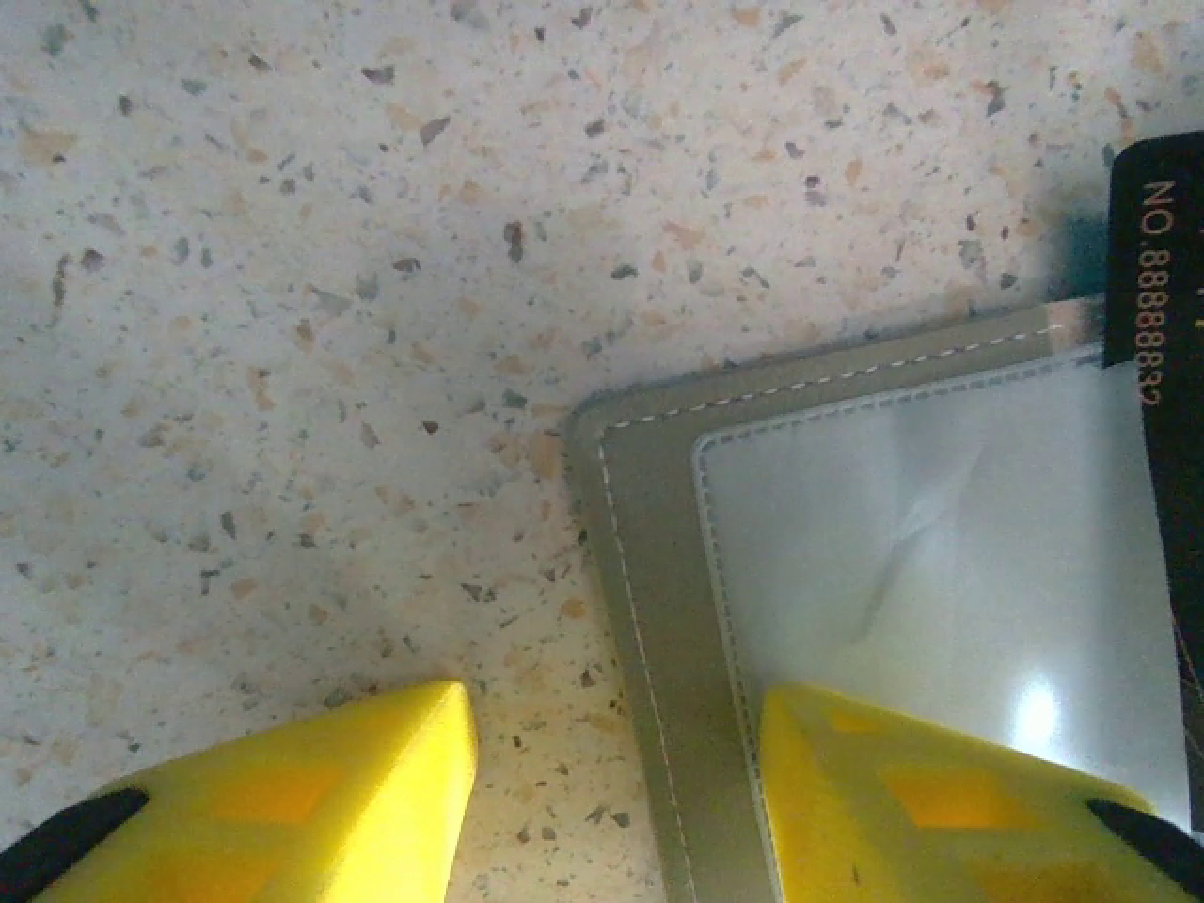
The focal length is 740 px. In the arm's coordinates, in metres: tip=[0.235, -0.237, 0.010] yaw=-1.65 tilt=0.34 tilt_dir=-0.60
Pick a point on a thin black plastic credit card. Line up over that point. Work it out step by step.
Thin black plastic credit card: pixel (1167, 377)
Going straight down, the gripper lands at: (609, 712)
Error right in the image ≈ 0.068 m
Error up in the image ≈ 0.043 m
Image right, in the arm's axes = (cos(yaw), sin(yaw)) = (cos(-1.65), sin(-1.65)) = (-0.079, -0.997)
Image up, in the arm's axes = (-sin(yaw), cos(yaw)) = (0.997, -0.079)
Move = error right × image right + error up × image up = 0.068 × (-0.079, -0.997) + 0.043 × (0.997, -0.079) = (0.037, -0.071) m
Goal = tip + move = (0.235, -0.237) + (0.037, -0.071) = (0.272, -0.308) m
Distance to move = √(0.037² + (-0.071)²) = 0.080 m
Lined up before moving (within 0.02 m)? 0.080 ≥ 0.02, so no
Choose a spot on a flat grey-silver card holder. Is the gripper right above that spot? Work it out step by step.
Flat grey-silver card holder: pixel (649, 565)
Going straight down, the gripper lands at: (609, 712)
Error right in the image ≈ 0.005 m
Error up in the image ≈ 0.020 m
Image right, in the arm's axes = (cos(yaw), sin(yaw)) = (cos(-1.65), sin(-1.65)) = (-0.079, -0.997)
Image up, in the arm's axes = (-sin(yaw), cos(yaw)) = (0.997, -0.079)
Move = error right × image right + error up × image up = 0.005 × (-0.079, -0.997) + 0.020 × (0.997, -0.079) = (0.020, -0.007) m
Goal = tip + move = (0.235, -0.237) + (0.020, -0.007) = (0.255, -0.244) m
Distance to move = √(0.020² + (-0.007)²) = 0.021 m
Lined up (within 0.02 m)? 0.021 ≥ 0.02, so no
